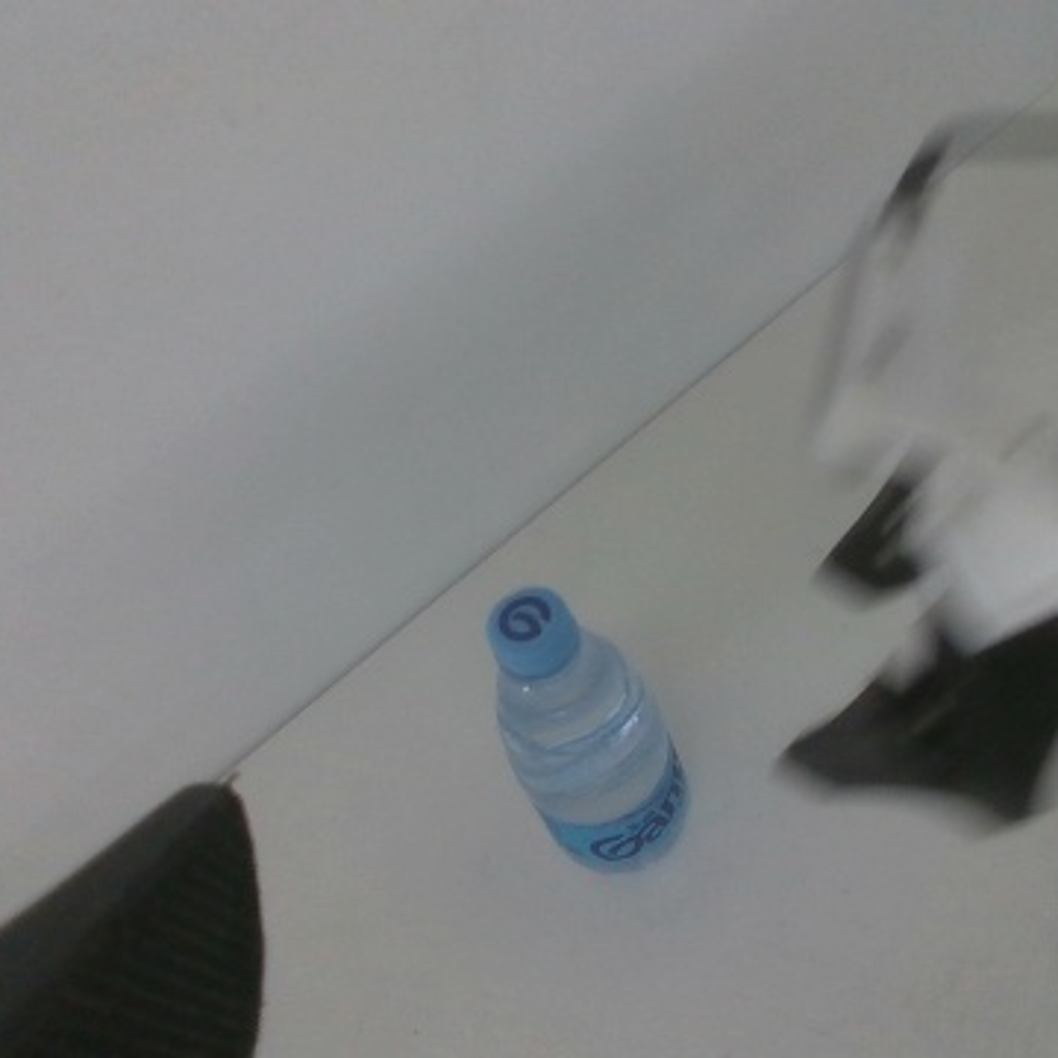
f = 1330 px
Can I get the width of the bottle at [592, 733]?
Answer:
About 6.2 cm
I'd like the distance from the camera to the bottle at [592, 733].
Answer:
About 51.6 cm
